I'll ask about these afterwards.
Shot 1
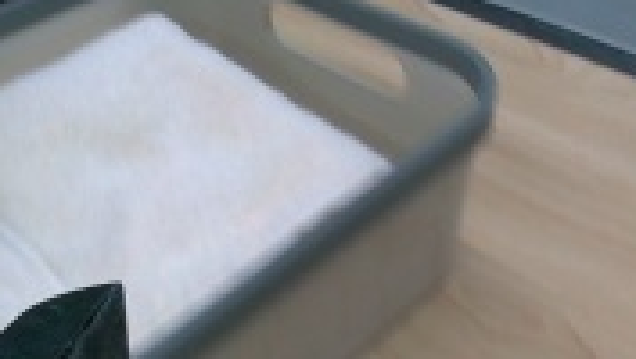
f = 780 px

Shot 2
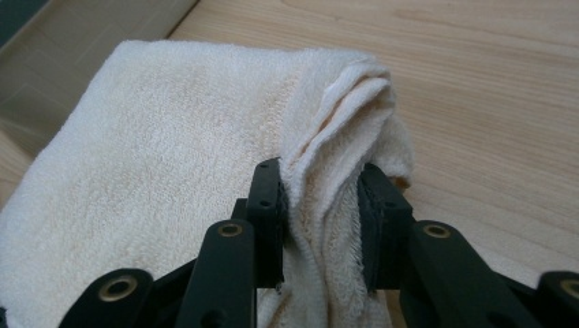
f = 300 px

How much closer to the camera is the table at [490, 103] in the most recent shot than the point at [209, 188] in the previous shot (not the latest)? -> 0.16 m.
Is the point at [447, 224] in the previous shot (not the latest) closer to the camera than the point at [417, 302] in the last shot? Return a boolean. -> False
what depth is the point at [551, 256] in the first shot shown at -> 0.33 m.
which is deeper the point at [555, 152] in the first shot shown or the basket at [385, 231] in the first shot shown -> The point at [555, 152] in the first shot shown.
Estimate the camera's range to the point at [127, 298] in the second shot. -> 0.05 m.
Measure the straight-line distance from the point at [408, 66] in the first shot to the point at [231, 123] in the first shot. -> 0.07 m.
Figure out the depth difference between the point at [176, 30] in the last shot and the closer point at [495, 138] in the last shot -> 0.13 m.
